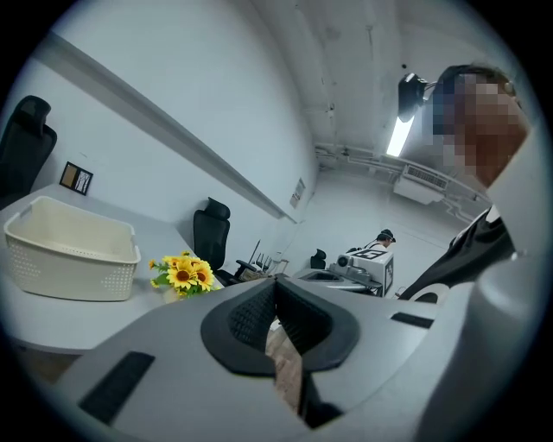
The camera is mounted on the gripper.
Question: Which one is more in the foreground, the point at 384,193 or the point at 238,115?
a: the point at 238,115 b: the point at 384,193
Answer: a

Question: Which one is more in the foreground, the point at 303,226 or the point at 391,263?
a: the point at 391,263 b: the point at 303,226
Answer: a

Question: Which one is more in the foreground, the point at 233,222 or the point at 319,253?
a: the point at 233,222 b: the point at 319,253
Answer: a

